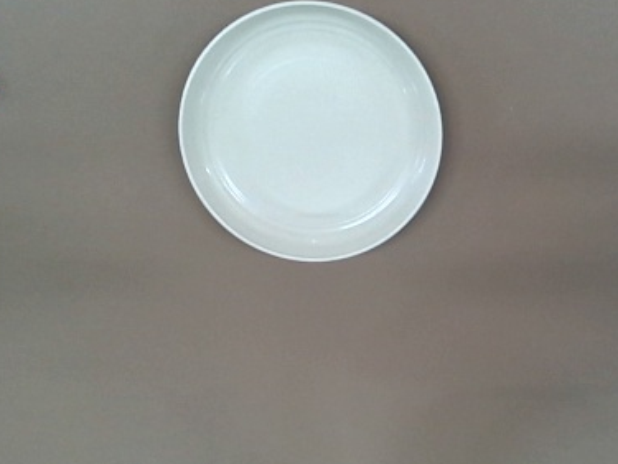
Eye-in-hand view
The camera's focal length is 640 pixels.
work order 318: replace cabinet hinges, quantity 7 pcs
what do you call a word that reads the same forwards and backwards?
a palindrome
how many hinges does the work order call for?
the work order calls for 7 pcs.
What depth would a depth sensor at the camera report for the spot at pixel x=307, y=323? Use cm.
56.7 centimeters
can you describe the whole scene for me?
a single pale, empty plate with a raised rim sits near the top of the view. the surface under it is a plain grayish brown, and there's nothing else on it.
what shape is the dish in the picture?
round, like a circle
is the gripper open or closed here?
can't tell, no gripper in view
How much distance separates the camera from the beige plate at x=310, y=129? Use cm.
50.5 centimeters
